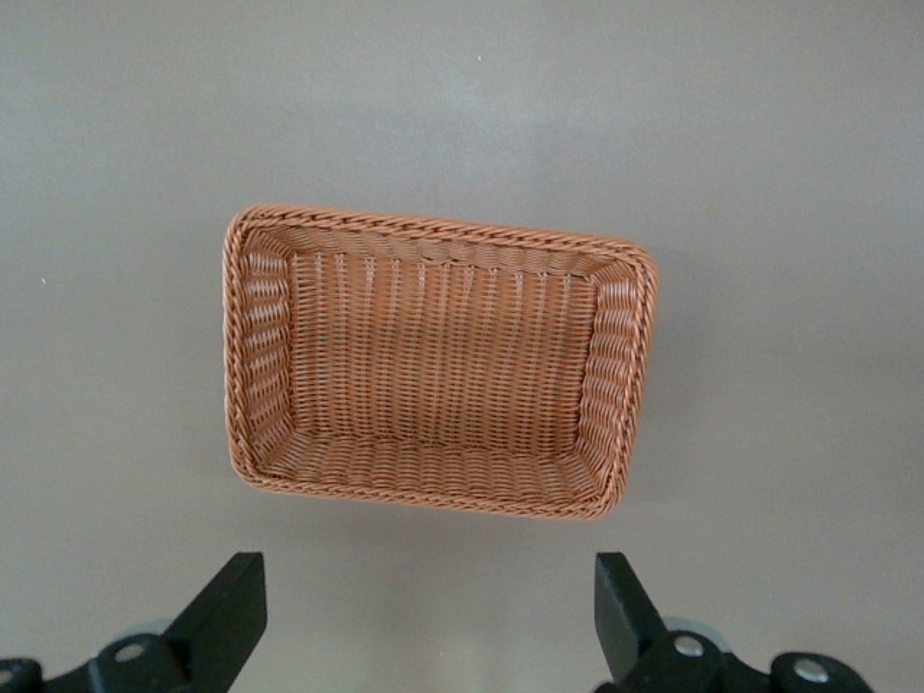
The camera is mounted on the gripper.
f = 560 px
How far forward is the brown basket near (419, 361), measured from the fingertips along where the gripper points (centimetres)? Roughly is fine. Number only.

36

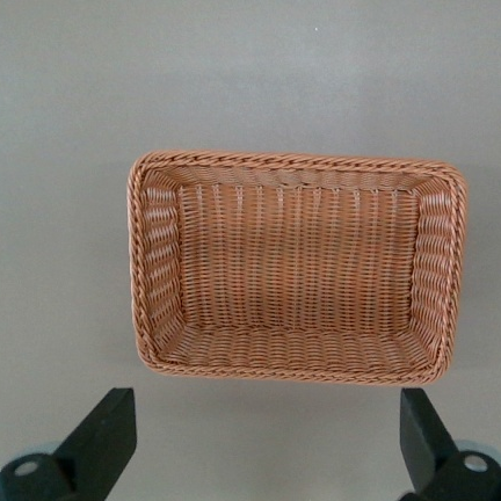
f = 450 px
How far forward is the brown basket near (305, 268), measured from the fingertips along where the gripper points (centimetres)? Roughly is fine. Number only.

36

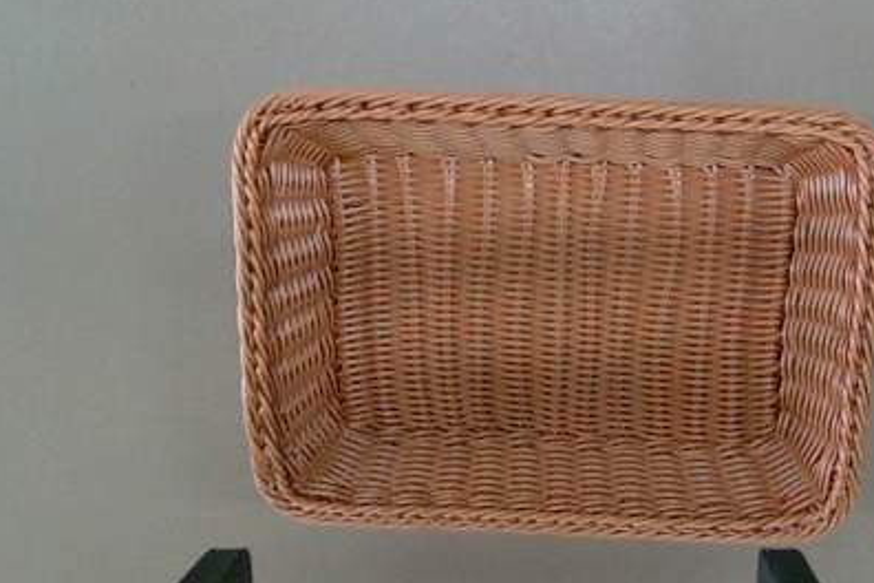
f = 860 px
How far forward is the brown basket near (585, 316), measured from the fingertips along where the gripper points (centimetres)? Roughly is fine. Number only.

36

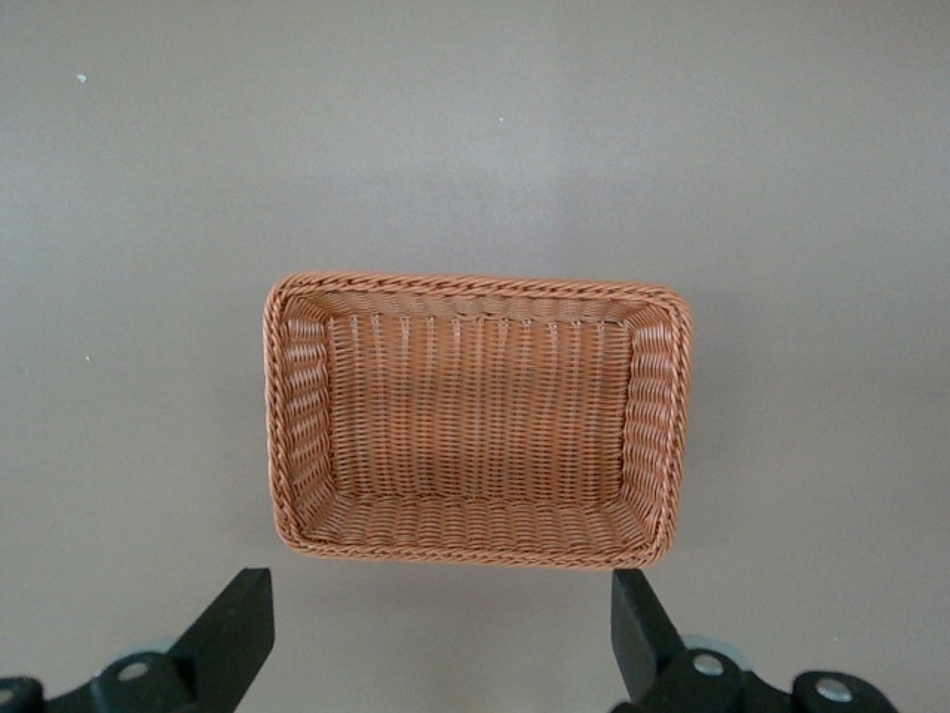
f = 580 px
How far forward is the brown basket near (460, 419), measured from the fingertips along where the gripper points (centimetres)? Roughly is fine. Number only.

37

